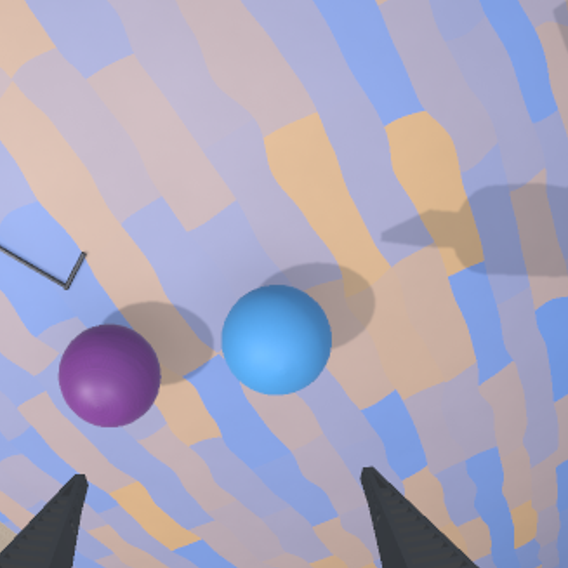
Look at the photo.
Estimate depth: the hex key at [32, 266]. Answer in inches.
10.5

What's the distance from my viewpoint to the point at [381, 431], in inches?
14.4

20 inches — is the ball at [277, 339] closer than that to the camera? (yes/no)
yes

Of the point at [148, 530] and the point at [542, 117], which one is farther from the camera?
point at [148, 530]

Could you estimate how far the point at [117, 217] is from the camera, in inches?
10.5

